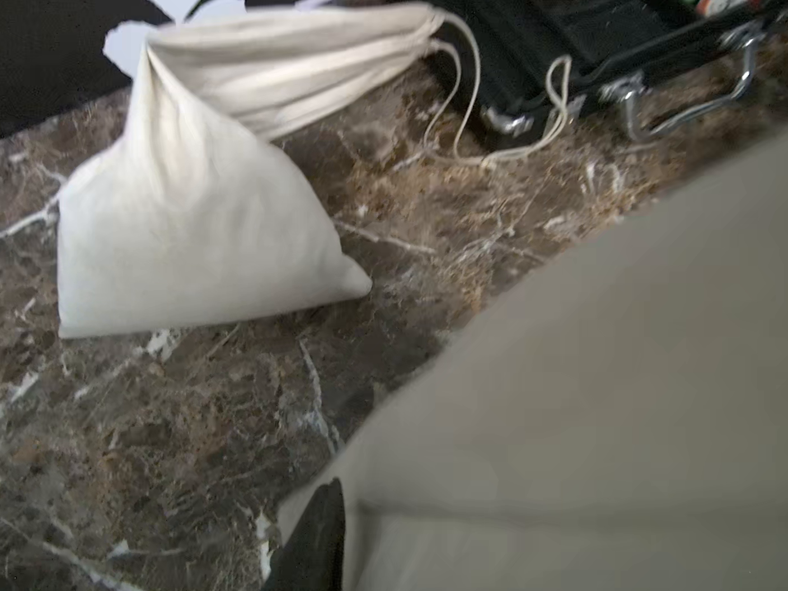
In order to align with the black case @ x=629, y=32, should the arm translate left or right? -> For alignment with the black case @ x=629, y=32, the direction of travel is right.
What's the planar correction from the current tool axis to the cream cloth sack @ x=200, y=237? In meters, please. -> The in-plane displacement from the gripper axis to the cream cloth sack @ x=200, y=237 amounts to 0.086 m to the left and 0.030 m up.
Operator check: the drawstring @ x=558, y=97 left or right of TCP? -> The side of the gripper that the drawstring @ x=558, y=97 is on is the right.
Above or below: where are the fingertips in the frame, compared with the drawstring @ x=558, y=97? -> The fingertips appear below the drawstring @ x=558, y=97 in the frame.
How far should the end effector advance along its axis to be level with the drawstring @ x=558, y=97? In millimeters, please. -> To be level with the drawstring @ x=558, y=97, the gripper must still advance 225 mm.
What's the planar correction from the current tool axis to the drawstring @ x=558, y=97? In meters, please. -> The alignment correction needed for the drawstring @ x=558, y=97 in the gripper frame is 0.116 m to the right and 0.080 m up.
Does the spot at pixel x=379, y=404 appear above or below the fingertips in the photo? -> The spot at pixel x=379, y=404 appears above the fingertips in the photo.
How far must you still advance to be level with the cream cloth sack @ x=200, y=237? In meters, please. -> Along where the gripper points, the separation between its tips and the cream cloth sack @ x=200, y=237 is 0.100 m.
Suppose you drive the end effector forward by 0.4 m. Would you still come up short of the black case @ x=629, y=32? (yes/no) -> no
